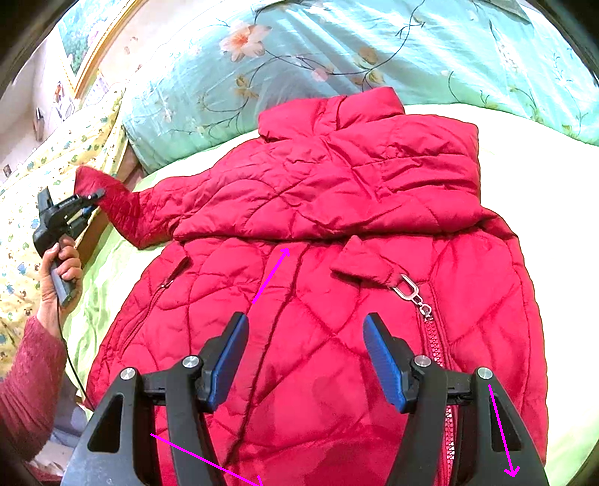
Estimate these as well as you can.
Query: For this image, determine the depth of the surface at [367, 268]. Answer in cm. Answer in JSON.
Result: {"value_cm": 18}
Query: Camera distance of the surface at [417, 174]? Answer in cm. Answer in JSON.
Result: {"value_cm": 21}
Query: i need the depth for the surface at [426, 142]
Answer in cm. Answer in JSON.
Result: {"value_cm": 20}
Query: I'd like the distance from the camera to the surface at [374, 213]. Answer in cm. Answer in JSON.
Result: {"value_cm": 21}
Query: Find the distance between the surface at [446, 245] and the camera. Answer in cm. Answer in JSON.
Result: {"value_cm": 18}
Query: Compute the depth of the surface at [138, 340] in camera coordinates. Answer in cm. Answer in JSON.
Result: {"value_cm": 23}
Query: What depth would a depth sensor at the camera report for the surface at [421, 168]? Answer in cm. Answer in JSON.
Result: {"value_cm": 21}
